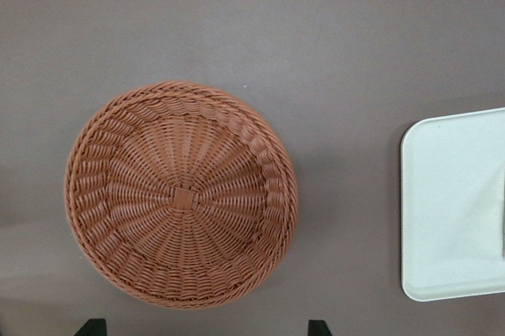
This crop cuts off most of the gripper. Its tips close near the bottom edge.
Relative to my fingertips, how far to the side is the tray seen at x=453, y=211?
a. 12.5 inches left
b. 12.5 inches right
b
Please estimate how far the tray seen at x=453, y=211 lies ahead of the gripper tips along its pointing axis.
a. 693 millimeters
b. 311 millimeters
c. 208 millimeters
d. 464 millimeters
b
